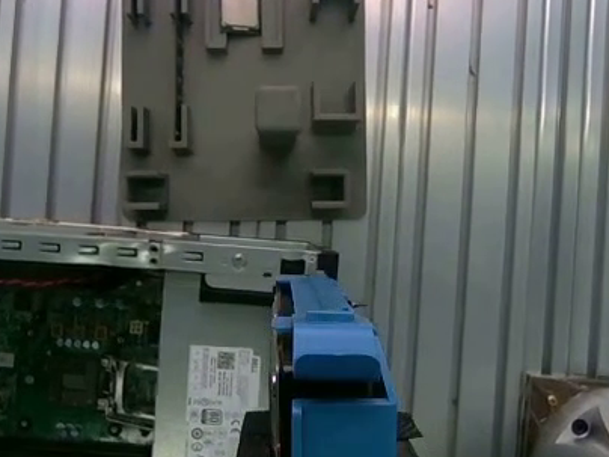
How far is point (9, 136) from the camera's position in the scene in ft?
1.662

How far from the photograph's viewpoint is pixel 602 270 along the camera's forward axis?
530 millimetres

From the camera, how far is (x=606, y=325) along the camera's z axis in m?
0.531

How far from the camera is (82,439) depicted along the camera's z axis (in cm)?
49.3

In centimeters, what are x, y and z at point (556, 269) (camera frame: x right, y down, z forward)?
(22.0, 3.5, 52.8)

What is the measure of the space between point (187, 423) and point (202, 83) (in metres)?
0.280

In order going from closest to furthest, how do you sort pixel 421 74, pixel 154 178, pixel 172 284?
1. pixel 172 284
2. pixel 154 178
3. pixel 421 74

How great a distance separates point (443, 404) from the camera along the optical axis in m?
0.526

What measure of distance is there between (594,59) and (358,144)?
0.224 meters

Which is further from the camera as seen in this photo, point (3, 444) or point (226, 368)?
point (3, 444)

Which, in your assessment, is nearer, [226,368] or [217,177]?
[226,368]

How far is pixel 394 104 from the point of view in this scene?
520mm

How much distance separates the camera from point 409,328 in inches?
20.64

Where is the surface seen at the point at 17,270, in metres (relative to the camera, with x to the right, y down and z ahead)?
(-0.203, 0.030, 0.416)

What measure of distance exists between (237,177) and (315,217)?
2.96 inches

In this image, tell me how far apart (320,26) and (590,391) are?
0.385 m

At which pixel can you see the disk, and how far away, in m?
[333,414], 0.121 m

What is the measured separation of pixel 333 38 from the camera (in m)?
0.508
